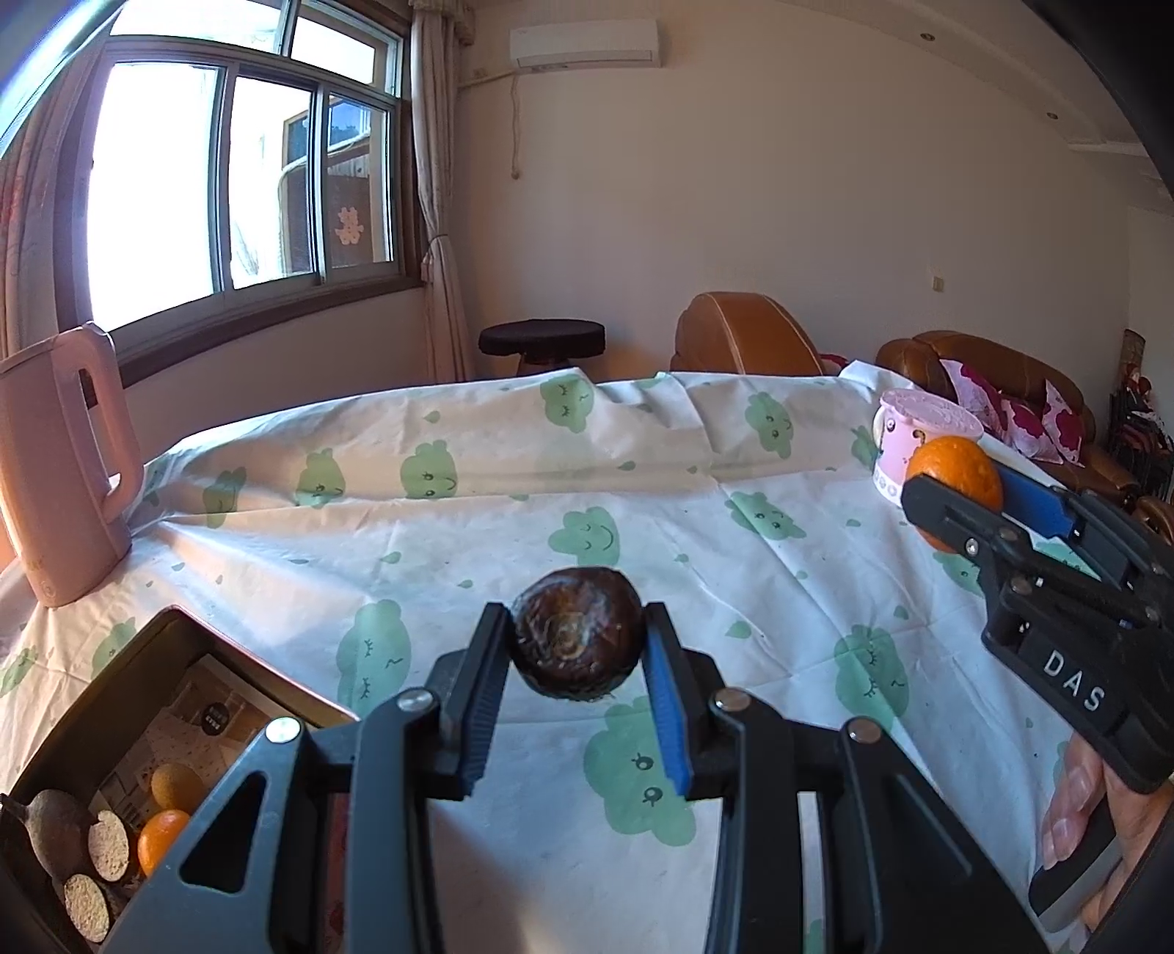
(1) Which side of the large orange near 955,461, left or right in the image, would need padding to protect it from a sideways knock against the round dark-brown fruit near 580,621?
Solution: left
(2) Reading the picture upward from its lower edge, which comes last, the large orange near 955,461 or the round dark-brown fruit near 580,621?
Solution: the large orange
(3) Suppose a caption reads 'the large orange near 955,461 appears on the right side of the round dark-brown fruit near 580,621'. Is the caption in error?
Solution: no
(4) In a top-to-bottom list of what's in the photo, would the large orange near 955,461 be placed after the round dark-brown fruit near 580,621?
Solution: no
